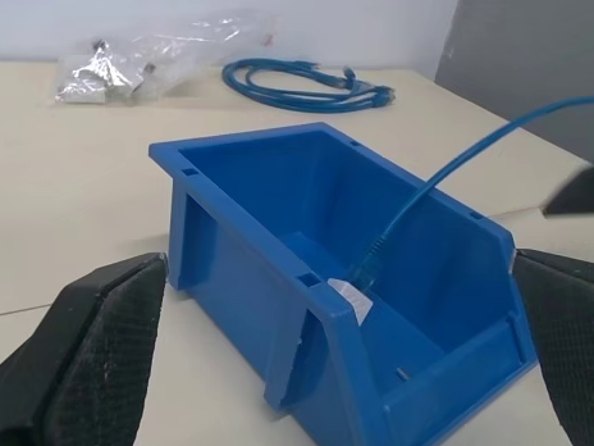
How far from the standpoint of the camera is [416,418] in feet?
0.630

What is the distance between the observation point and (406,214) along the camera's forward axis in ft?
0.922

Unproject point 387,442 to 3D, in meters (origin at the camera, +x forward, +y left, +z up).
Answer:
(0.181, -0.032, -0.079)

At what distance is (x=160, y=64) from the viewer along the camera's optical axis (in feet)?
1.817

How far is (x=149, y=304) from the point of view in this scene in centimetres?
9.3

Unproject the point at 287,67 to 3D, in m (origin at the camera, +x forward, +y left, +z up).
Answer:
(0.730, 0.014, 0.225)

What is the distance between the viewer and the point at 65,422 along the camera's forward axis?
2.42 inches

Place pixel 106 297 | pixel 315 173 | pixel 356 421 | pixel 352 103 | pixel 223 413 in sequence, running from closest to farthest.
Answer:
1. pixel 106 297
2. pixel 356 421
3. pixel 223 413
4. pixel 315 173
5. pixel 352 103

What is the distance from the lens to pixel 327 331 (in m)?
0.178

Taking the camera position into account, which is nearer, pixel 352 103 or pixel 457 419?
pixel 457 419

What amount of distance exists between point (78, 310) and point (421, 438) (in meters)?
0.162

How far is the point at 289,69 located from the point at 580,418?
70.2 centimetres

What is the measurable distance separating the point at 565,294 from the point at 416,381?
12.6 centimetres

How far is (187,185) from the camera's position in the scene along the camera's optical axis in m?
0.242

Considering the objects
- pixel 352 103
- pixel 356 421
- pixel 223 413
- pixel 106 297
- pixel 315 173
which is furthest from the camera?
pixel 352 103

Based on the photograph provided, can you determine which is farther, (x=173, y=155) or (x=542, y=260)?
(x=173, y=155)

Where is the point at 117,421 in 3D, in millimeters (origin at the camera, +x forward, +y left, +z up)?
(76, 27, -30)

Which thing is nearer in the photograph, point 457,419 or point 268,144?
point 457,419

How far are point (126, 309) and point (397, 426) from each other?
0.449ft

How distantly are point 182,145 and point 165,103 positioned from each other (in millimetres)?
291

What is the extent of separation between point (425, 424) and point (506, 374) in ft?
0.195

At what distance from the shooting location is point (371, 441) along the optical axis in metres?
0.177

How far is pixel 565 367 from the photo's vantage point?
0.082 m
